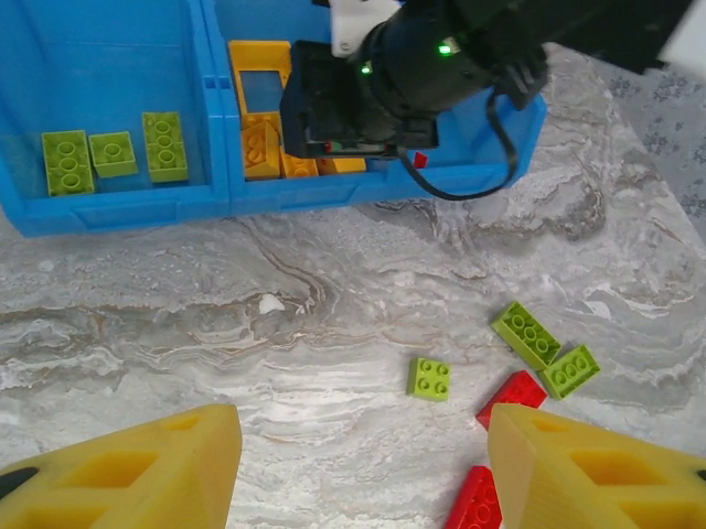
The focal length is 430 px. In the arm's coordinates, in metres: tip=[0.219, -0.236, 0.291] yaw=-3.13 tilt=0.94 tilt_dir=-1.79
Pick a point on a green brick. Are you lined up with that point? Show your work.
Green brick: pixel (523, 333)
Going straight down, the gripper lands at: (258, 462)
Gap right in the image ~ 0.238 m
Gap up in the image ~ 0.115 m
Image right, in the arm's axes = (cos(yaw), sin(yaw)) = (cos(-3.13), sin(-3.13)) = (-1.000, -0.012)
Image up, in the arm's axes = (-sin(yaw), cos(yaw)) = (0.012, -1.000)
Move = gap right * image right + gap up * image up = 0.238 * (-1.000, -0.012) + 0.115 * (0.012, -1.000) = (-0.237, -0.118) m
Target = tip + move = (0.219, -0.236) + (-0.237, -0.118) = (-0.018, -0.354) m
Distance to move = sqrt((-0.237)**2 + (-0.118)**2) = 0.265 m
Lined up (within 0.02 m)? 0.265 >= 0.02, so no
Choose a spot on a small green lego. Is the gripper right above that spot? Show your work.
Small green lego: pixel (430, 375)
Going straight down, the gripper lands at: (258, 462)
Gap right in the image ~ 0.139 m
Gap up in the image ~ 0.070 m
Image right, in the arm's axes = (cos(yaw), sin(yaw)) = (cos(-3.13), sin(-3.13)) = (-1.000, -0.012)
Image up, in the arm's axes = (-sin(yaw), cos(yaw)) = (0.012, -1.000)
Move = gap right * image right + gap up * image up = 0.139 * (-1.000, -0.012) + 0.070 * (0.012, -1.000) = (-0.138, -0.072) m
Target = tip + move = (0.219, -0.236) + (-0.138, -0.072) = (0.081, -0.308) m
Distance to move = sqrt((-0.138)**2 + (-0.072)**2) = 0.156 m
Lined up (within 0.02 m)? 0.156 >= 0.02, so no
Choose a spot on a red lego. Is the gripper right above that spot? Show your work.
Red lego: pixel (521, 390)
Going straight down, the gripper lands at: (258, 462)
Gap right in the image ~ 0.228 m
Gap up in the image ~ 0.060 m
Image right, in the arm's axes = (cos(yaw), sin(yaw)) = (cos(-3.13), sin(-3.13)) = (-1.000, -0.012)
Image up, in the arm's axes = (-sin(yaw), cos(yaw)) = (0.012, -1.000)
Move = gap right * image right + gap up * image up = 0.228 * (-1.000, -0.012) + 0.060 * (0.012, -1.000) = (-0.227, -0.063) m
Target = tip + move = (0.219, -0.236) + (-0.227, -0.063) = (-0.008, -0.299) m
Distance to move = sqrt((-0.227)**2 + (-0.063)**2) = 0.236 m
Lined up (within 0.02 m)? 0.236 >= 0.02, so no
